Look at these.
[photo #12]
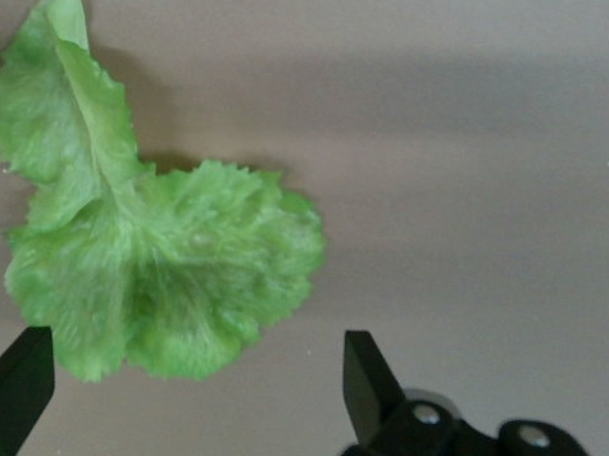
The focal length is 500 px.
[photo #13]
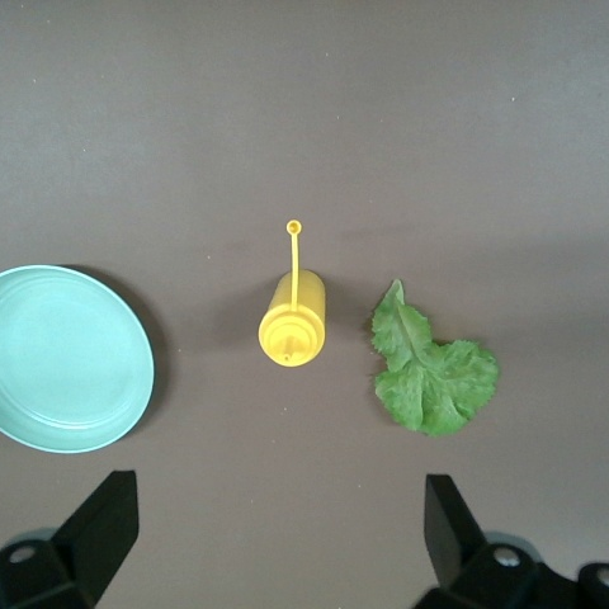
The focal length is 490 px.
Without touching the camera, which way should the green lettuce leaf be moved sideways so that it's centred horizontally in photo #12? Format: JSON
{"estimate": "right"}
